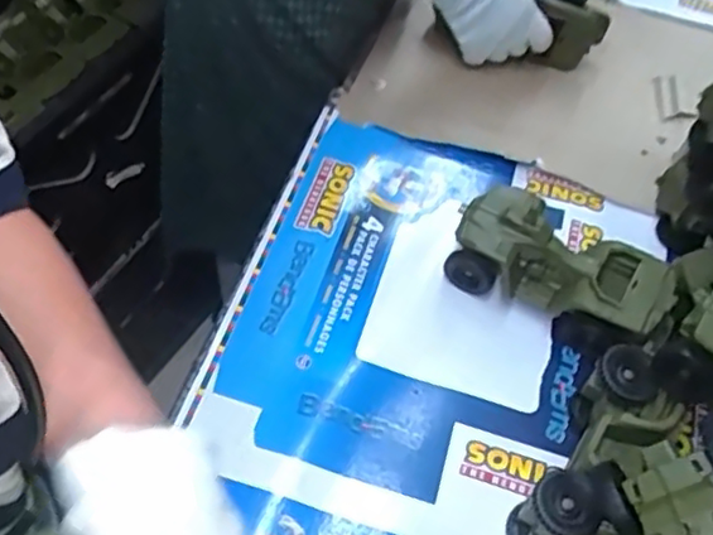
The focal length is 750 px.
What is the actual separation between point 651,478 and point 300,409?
0.26m

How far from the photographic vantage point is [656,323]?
0.58m

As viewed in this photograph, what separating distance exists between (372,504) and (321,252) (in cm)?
22.8

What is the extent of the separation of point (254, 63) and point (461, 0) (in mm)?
230

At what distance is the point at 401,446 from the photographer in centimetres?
57.4

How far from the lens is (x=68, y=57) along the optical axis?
86.4 cm

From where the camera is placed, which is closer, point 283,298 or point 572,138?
point 283,298

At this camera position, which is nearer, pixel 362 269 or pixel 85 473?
pixel 85 473

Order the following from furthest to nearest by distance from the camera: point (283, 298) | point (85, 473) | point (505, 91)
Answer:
point (505, 91) > point (283, 298) > point (85, 473)

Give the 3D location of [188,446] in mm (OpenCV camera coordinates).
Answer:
(-61, 65, 274)

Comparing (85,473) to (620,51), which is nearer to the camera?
(85,473)

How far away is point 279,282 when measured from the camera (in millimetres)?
649

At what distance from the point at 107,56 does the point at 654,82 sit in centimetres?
61.6

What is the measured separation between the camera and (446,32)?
2.695ft

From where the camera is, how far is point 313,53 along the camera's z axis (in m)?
0.81

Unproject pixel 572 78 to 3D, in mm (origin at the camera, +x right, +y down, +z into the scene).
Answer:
(241, -211, 838)

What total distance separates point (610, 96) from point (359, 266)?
37.3 centimetres

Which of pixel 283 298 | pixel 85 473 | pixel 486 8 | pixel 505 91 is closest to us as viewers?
pixel 85 473

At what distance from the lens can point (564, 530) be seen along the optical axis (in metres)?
0.47

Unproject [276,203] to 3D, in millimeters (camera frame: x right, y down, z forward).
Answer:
(-74, -59, 695)

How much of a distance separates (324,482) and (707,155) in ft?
1.39

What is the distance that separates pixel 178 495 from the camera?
0.869ft

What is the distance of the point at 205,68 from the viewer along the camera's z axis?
33.37 inches
